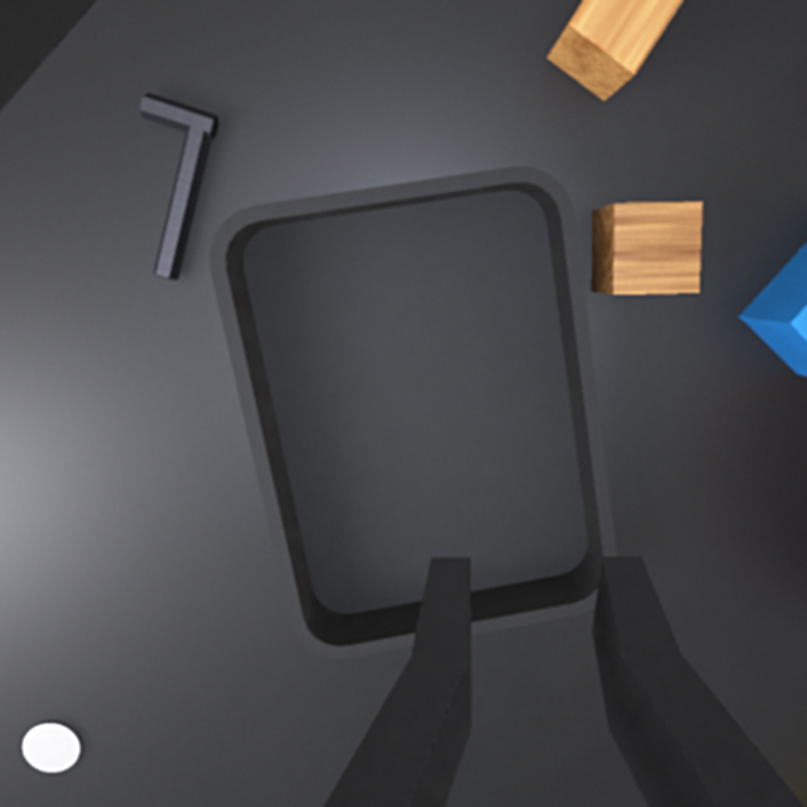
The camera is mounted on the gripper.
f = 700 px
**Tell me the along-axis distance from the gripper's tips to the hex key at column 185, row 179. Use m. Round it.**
0.17 m

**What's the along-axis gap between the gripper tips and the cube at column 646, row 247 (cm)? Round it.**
15 cm

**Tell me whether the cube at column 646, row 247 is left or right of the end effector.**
right

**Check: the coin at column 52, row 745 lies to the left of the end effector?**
yes

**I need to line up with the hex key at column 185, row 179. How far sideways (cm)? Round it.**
11 cm left

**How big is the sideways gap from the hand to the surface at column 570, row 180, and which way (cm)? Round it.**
3 cm right

